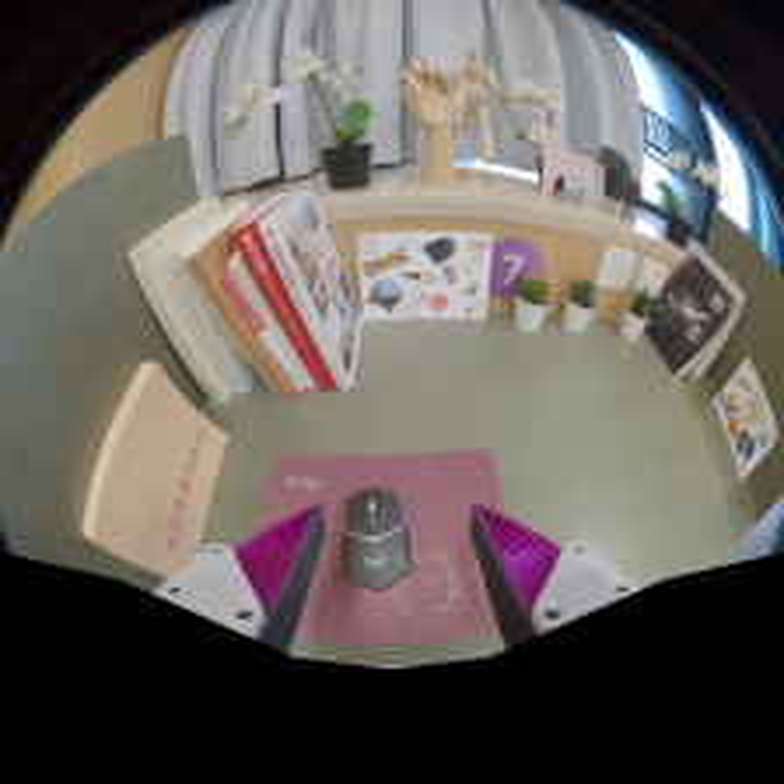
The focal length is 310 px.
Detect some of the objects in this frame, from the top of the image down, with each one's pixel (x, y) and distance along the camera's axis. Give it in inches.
1. white book: [180, 236], 10.8 in
2. red book: [246, 236], 9.7 in
3. small potted plant: [533, 292], 17.7 in
4. small potted plant: [582, 299], 17.7 in
5. small potted plant: [635, 316], 17.3 in
6. white book: [271, 334], 13.5 in
7. white book: [239, 376], 15.9 in
8. black computer mouse: [376, 544], 10.1 in
9. maroon mouse pad: [446, 596], 9.5 in

